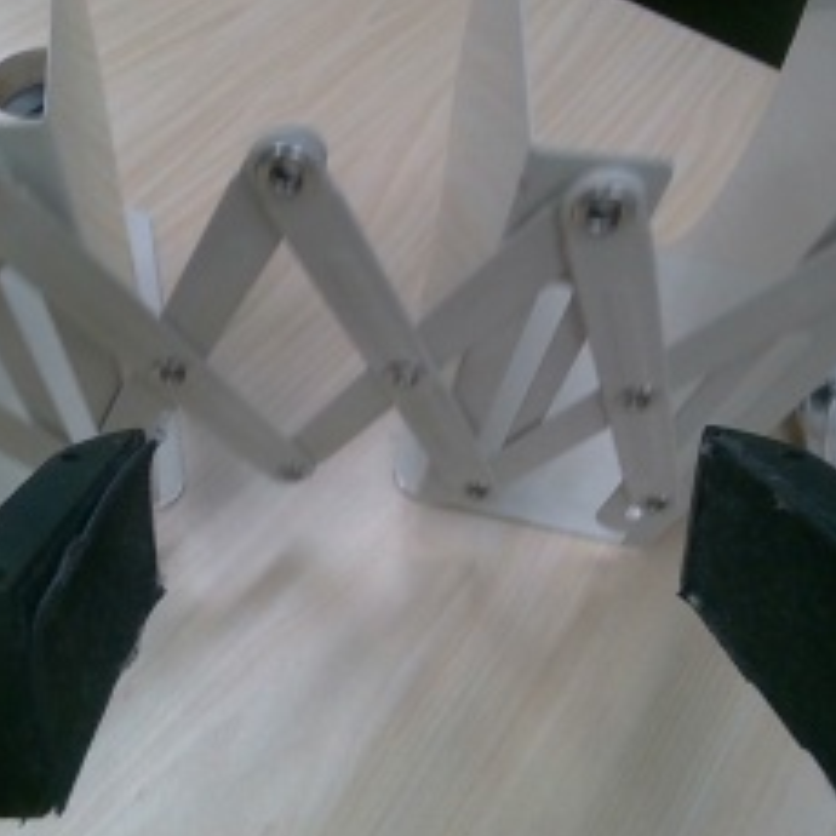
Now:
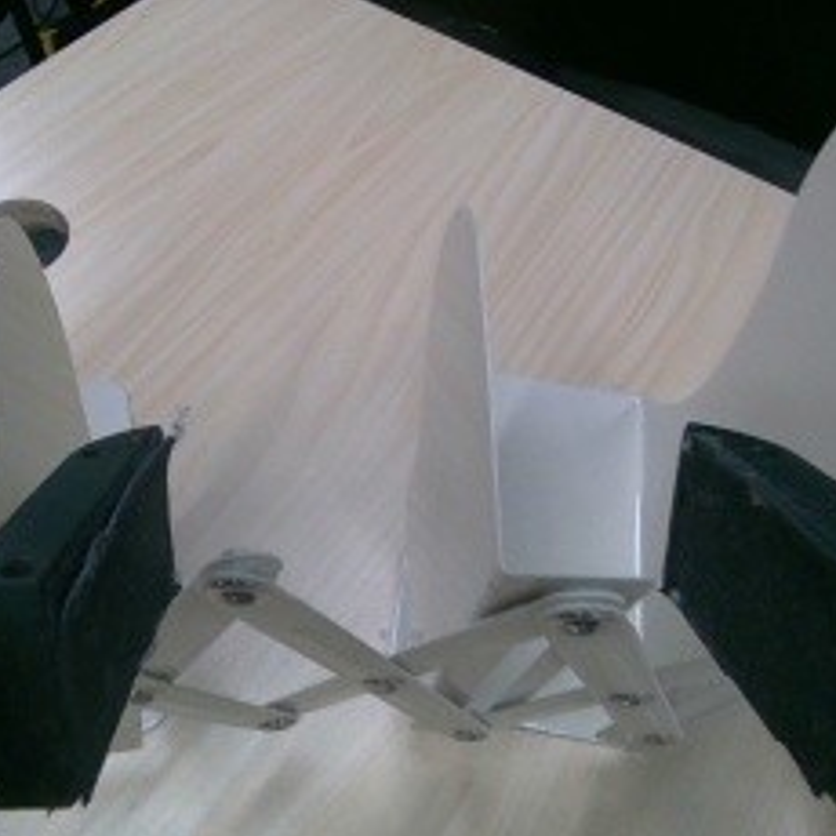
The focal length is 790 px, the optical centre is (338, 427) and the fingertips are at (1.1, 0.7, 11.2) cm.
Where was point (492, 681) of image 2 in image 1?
[508, 388]
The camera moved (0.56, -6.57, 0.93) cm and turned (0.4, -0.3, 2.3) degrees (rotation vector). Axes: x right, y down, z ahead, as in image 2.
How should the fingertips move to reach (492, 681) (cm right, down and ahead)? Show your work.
Same point in image 1: (508, 388)
Lens distortion: small
Corrected for the turn = (508, 388) rotated by (-0.4, 0.3, -2.3) degrees = (511, 387)
Parallax in y = 387 − 681 = -294 px
Pixels from centre = 387 − 427 = -40 px
Depth = (focal length × move down − pixels from centre × move ahead) / parallax = (790 × (-6.57) − (-40) × 0.93) / (-294) = (-5190.3 − (-37.2)) / (-294) = -5153.1 / (-294) = 17.5 cm
Right of the camera = (x − centre x) × depth / focal length = (492 − 338) × 17.5 / 790 = 3.4 cm
Down from the camera = (y − centre y) × depth / focal length = (681 − 427) × 17.5 / 790 = 5.6 cm
Offset = (right, down, depth) − fingertips = (3.4, 5.6, 17.5) − (1.1, 0.7, 11.2) = (2.3, 4.9, 6.3) cm
Would the fingertips close on that exact spot? no
